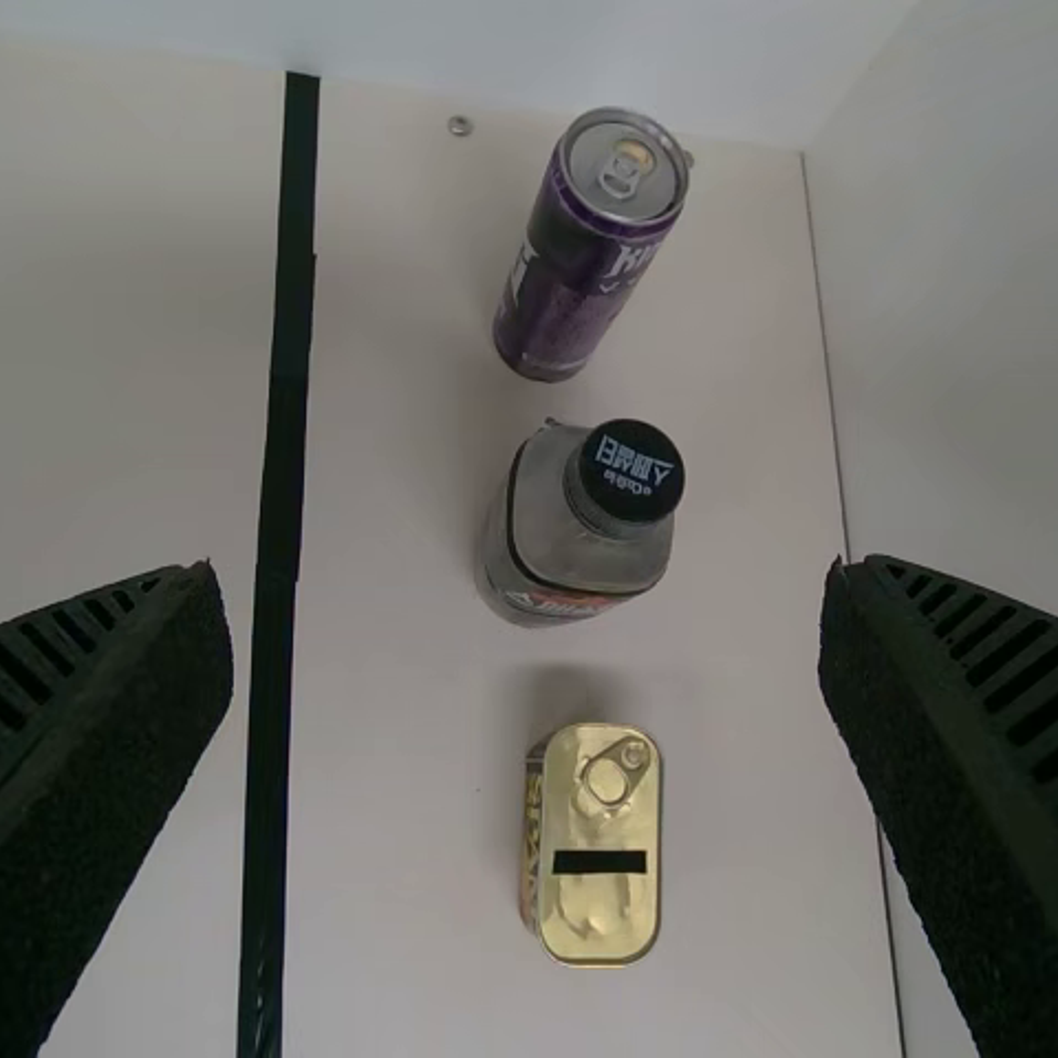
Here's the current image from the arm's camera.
Ignore everything else; how wide is the can at (613,192) in millimetres? -> approx. 54 mm
The can at (613,192) is how far from the bottle at (578,530) in millimetres? -> approx. 138 mm
How far off is the bottle at (578,530) from whoever took this picture in millimetres? -> approx. 313 mm
